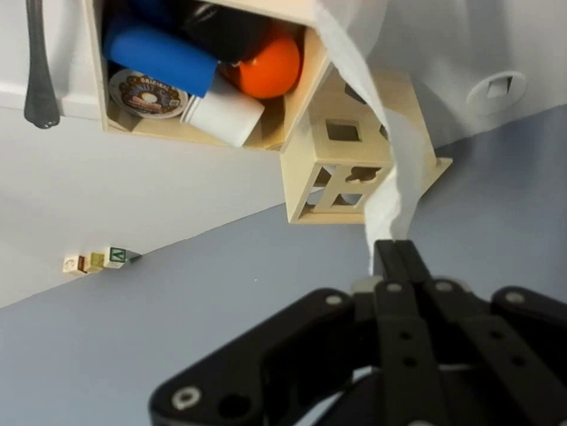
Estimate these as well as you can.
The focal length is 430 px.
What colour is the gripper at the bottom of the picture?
The gripper is black.

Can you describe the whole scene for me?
A black gripper reaches in from the bottom, with a strip of white, paper-like material running up from its jaws. Above it are an open wooden box holding several colourful items and a small wooden house with cut-out windows. Three little lettered blocks sit off to the left, and a dark utensil handle shows in the upper left corner.

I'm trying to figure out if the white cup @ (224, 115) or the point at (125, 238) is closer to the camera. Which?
The white cup @ (224, 115) is the nearer one.

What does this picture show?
It shows a black robotic gripper at a strip of white material, near a wooden box of assorted items, a small wooden house and a few letter blocks.

